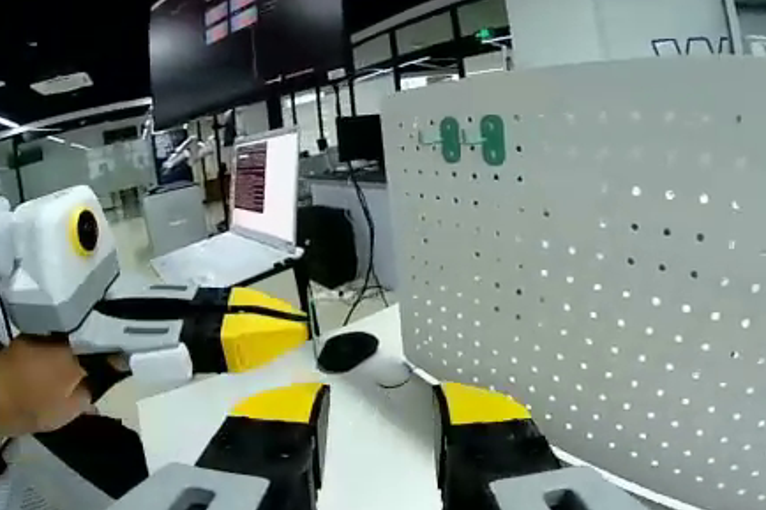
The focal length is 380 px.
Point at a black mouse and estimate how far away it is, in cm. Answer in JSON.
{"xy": [345, 350], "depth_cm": 54.6}
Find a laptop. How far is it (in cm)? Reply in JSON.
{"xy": [260, 242], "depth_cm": 81.7}
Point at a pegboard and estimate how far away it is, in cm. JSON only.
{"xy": [675, 270], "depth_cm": 18.8}
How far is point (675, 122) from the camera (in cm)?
17.3
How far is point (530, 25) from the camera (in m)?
2.41
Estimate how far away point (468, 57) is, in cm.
378.6
